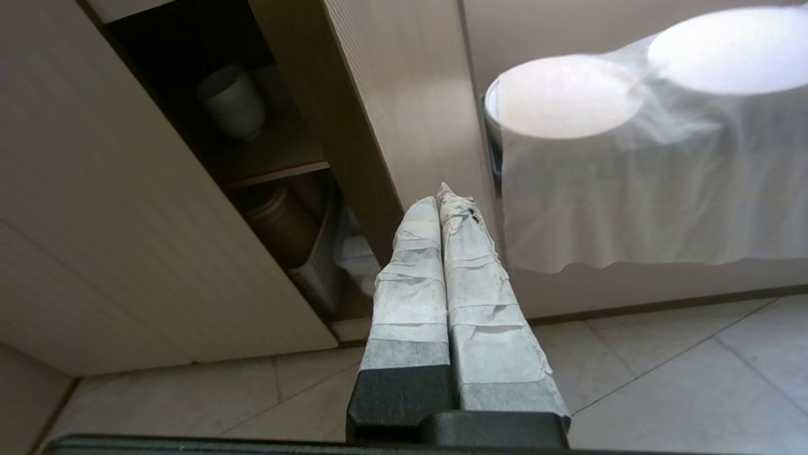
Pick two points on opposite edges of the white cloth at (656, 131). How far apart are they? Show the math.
Real size ≈ 41.2 cm
Edge pixels: (651, 36), (663, 262)
Size in the image = √((663 - 651)² + (262 - 36)²) = 226 px
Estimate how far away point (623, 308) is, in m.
0.900
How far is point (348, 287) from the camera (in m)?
1.087
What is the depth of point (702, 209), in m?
0.664
